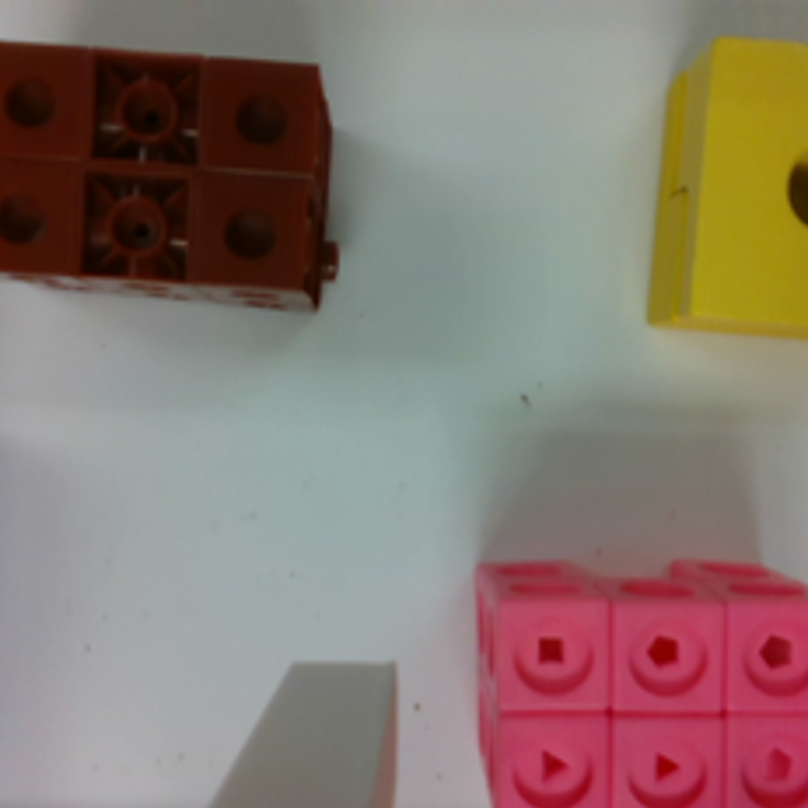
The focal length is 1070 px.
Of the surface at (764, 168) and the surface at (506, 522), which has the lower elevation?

The surface at (506, 522).

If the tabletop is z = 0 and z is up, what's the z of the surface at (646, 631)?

39 millimeters.

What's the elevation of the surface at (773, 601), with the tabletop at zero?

39 millimeters.

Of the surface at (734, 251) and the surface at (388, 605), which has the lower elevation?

The surface at (388, 605).

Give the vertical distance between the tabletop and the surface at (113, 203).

35 millimeters.

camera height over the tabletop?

221 millimeters.

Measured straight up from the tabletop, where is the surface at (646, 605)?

40 millimeters.

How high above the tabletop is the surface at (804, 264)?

30 millimeters.

